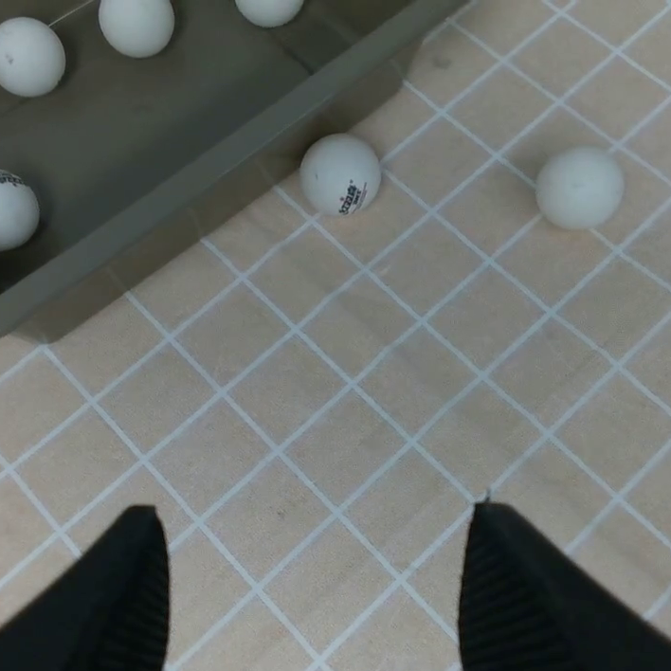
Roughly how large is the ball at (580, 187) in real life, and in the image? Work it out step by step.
Actual size ≈ 3.8 cm
Opposite edges: (580, 147), (580, 228)
Apparent size = 228 − 147 = 81 px
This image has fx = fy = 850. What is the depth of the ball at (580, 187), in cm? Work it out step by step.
Distance from the camera = focal length × actual size / apparent size = 850 × 3.8 / 81 = 39.9 cm
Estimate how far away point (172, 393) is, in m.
0.407
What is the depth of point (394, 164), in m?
0.452
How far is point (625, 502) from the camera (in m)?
0.379
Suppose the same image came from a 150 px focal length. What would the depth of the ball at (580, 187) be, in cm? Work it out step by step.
Distance from the camera = focal length × actual size / apparent size = 150 × 3.8 / 81 = 7.0 cm
